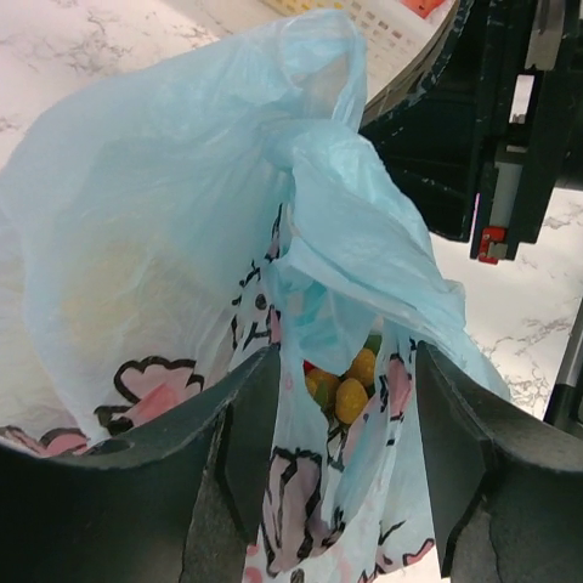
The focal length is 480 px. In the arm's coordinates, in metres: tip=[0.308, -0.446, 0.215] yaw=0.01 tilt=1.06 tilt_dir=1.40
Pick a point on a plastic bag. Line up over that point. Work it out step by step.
Plastic bag: pixel (196, 213)
Going straight down, the gripper lands at: (327, 354)
Gap right in the image ≈ -0.048 m
Gap up in the image ≈ 0.047 m
Image right, in the arm's axes = (cos(yaw), sin(yaw)) = (cos(0.01), sin(0.01)) = (1.000, 0.010)
Image up, in the arm's axes = (-sin(yaw), cos(yaw)) = (-0.010, 1.000)
Move = gap right × image right + gap up × image up = -0.048 × (1.000, 0.010) + 0.047 × (-0.010, 1.000) = (-0.048, 0.047) m
Target = tip + move = (0.308, -0.446) + (-0.048, 0.047) = (0.260, -0.399) m
Distance to move = √((-0.048)² + 0.047²) = 0.067 m
Already lined up (within 0.02 m)? 0.067 ≥ 0.02, so no
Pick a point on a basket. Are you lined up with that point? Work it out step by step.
Basket: pixel (396, 33)
Going straight down, the gripper lands at: (327, 354)
Gap right in the image ≈ 0.067 m
Gap up in the image ≈ 0.207 m
Image right, in the arm's axes = (cos(yaw), sin(yaw)) = (cos(0.01), sin(0.01)) = (1.000, 0.010)
Image up, in the arm's axes = (-sin(yaw), cos(yaw)) = (-0.010, 1.000)
Move = gap right × image right + gap up × image up = 0.067 × (1.000, 0.010) + 0.207 × (-0.010, 1.000) = (0.065, 0.208) m
Target = tip + move = (0.308, -0.446) + (0.065, 0.208) = (0.373, -0.238) m
Distance to move = √(0.065² + 0.208²) = 0.218 m
Lined up (within 0.02 m)? 0.218 ≥ 0.02, so no
